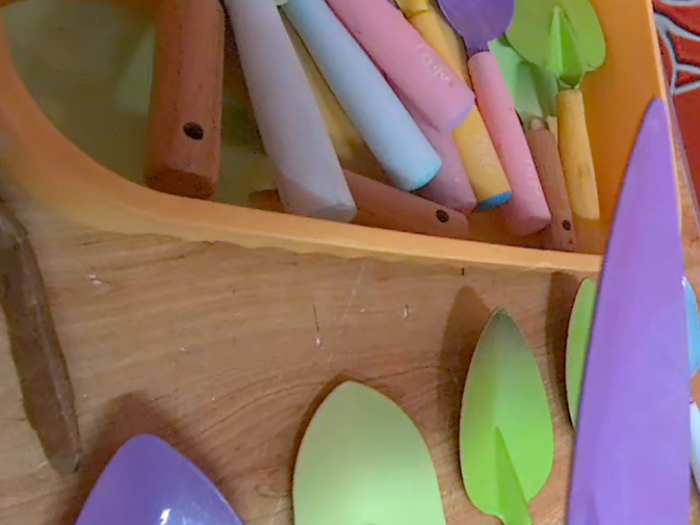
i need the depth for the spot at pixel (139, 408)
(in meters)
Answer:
0.287
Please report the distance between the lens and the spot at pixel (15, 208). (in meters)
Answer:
0.281
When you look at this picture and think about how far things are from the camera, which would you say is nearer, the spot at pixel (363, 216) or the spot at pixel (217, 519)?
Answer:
spot at pixel (217, 519)
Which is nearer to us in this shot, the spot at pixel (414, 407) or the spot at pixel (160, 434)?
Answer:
spot at pixel (160, 434)
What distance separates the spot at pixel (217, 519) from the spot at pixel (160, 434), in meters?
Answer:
0.037
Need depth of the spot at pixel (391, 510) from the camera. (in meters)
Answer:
0.323
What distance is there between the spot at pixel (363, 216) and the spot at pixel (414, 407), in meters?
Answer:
0.094
